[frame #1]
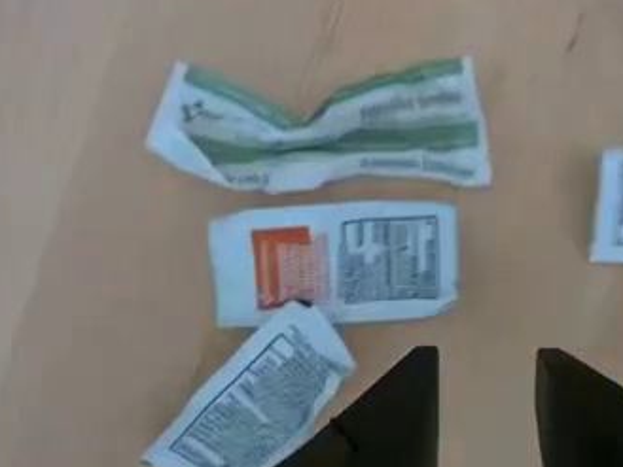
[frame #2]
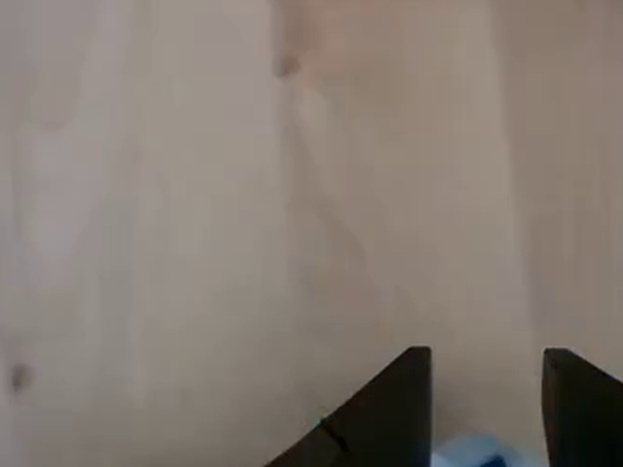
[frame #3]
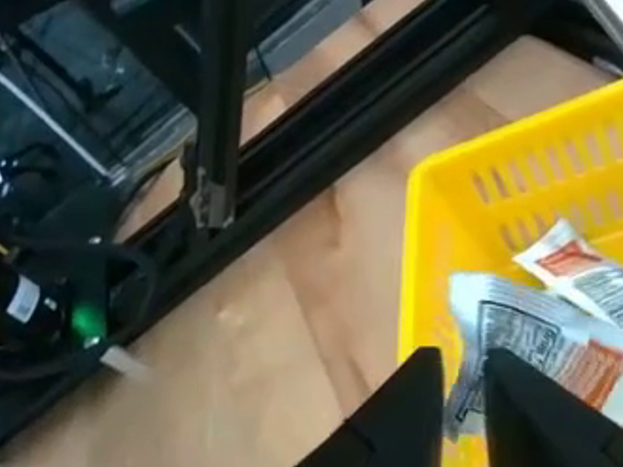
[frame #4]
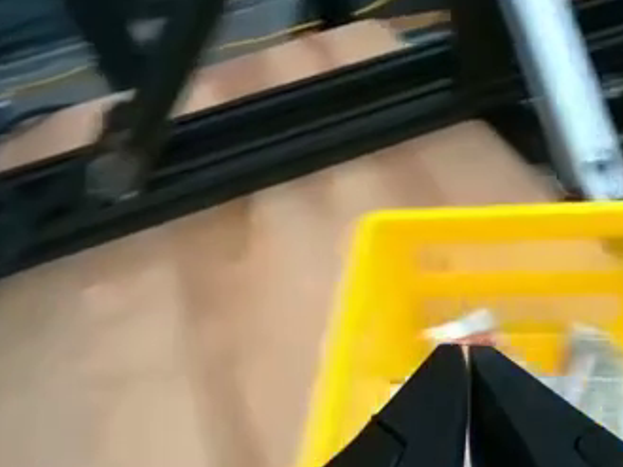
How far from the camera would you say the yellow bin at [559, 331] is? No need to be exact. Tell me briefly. That's 22 cm.
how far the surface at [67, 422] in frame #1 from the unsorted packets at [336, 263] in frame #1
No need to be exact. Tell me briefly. Estimated: 8 cm.
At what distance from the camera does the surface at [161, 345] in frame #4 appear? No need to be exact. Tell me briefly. Estimated at 28 cm.
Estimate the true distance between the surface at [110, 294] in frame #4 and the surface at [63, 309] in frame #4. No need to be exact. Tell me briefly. approx 2 cm
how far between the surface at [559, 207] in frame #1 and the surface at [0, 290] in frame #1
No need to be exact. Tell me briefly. That's roughly 14 cm.
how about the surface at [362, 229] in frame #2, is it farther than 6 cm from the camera Yep.
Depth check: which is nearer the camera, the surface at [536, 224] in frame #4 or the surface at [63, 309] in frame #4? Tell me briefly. The surface at [536, 224] in frame #4, I think.
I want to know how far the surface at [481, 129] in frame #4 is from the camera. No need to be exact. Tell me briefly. The camera is 35 cm from the surface at [481, 129] in frame #4.
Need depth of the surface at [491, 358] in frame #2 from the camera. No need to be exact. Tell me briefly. I'd estimate 12 cm.
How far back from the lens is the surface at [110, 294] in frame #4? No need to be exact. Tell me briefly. About 31 cm.
